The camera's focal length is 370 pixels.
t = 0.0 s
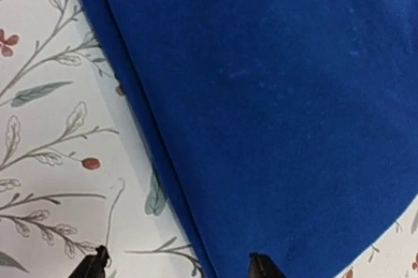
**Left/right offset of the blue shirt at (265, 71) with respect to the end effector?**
4.7 cm right or so.

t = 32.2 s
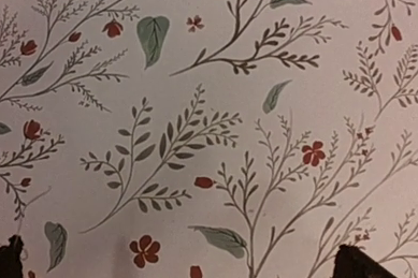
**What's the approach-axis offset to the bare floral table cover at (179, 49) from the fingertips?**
Approx. 13.9 cm.

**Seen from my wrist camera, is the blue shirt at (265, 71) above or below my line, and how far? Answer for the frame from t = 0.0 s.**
Moving 1.2 cm up aligns it.

